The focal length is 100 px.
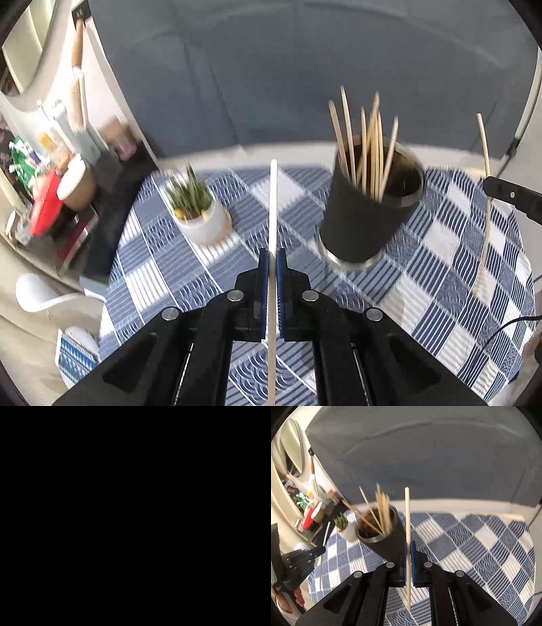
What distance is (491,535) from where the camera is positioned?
0.800ft

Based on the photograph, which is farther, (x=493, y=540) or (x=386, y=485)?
(x=386, y=485)

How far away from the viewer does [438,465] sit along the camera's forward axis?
0.905 ft

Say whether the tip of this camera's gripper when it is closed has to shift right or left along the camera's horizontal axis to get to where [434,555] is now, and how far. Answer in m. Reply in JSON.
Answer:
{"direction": "right", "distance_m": 0.077}

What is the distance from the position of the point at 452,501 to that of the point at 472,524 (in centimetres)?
12.7

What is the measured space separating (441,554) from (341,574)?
1.216ft

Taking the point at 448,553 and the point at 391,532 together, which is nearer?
the point at 391,532

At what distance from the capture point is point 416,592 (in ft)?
0.724

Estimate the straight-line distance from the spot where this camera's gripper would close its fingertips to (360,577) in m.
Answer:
0.076

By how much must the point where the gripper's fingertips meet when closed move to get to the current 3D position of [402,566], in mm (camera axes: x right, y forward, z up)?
(-4, -48, -3)

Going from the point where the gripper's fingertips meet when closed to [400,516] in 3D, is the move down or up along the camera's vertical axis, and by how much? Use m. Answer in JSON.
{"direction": "up", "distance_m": 0.043}

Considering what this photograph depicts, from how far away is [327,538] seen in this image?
1.464 feet

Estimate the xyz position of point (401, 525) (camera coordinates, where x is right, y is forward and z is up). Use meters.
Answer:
(-0.011, 0.226, -0.014)

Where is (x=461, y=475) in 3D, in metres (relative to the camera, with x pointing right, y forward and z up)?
(0.172, 0.271, 0.136)

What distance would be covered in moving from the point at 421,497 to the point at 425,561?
0.350 m

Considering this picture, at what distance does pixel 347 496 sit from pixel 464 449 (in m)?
0.649

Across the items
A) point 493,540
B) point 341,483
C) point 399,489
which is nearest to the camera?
point 493,540

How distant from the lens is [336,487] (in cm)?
52.2

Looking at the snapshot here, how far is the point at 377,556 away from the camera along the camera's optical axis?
318 millimetres

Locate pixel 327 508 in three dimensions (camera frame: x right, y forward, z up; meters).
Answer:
(-0.557, 0.581, 0.075)

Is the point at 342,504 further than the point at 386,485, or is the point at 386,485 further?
the point at 342,504

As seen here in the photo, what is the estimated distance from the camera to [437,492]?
36.2cm

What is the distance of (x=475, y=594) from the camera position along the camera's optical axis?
4.3cm

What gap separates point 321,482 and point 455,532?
0.839m

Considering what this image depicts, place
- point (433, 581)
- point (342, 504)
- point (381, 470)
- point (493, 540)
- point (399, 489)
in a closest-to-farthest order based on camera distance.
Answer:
1. point (433, 581)
2. point (493, 540)
3. point (381, 470)
4. point (399, 489)
5. point (342, 504)

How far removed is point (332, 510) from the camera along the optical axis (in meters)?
0.530

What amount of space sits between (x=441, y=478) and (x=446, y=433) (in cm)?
15.3
